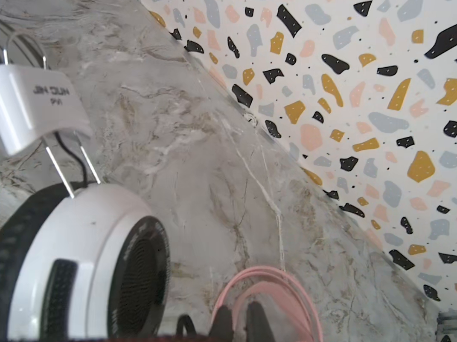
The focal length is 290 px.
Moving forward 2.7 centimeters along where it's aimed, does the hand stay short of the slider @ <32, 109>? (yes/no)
yes
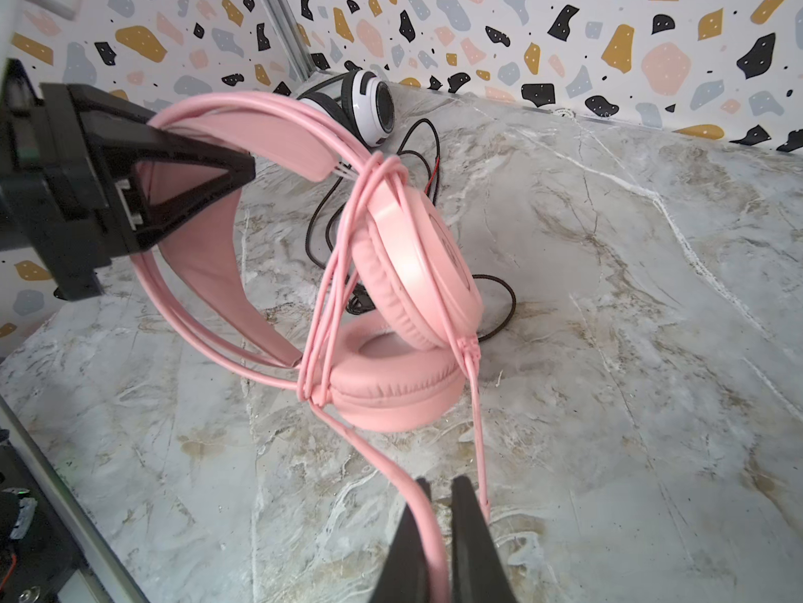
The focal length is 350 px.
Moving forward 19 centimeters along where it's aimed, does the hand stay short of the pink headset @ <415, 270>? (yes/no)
no
